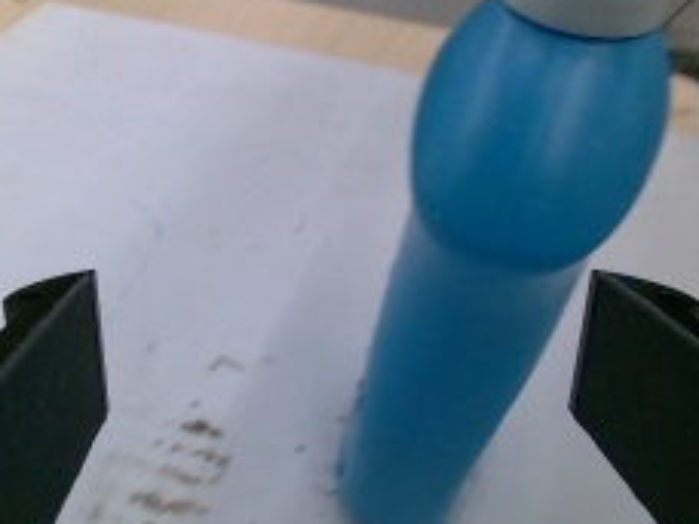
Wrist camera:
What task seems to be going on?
The gripper seems to be lining up to grasp an upright object between its open jaws.
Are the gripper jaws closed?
No, they're open.
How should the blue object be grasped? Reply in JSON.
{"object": "blue object", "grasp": "close both jaws evenly around its sides", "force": "gentle", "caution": "keep it upright"}
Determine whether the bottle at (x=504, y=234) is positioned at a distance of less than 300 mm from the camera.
yes
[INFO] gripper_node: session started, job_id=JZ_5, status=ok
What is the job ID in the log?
JZ_5
